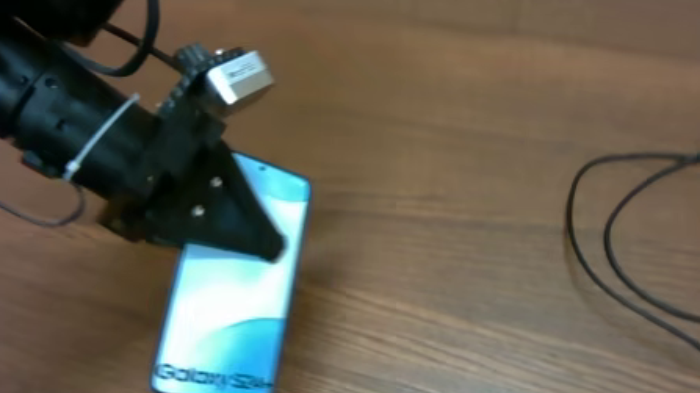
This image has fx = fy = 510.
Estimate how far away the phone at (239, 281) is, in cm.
30.5
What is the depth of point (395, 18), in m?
0.64
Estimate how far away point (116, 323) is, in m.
0.47
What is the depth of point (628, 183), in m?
0.50
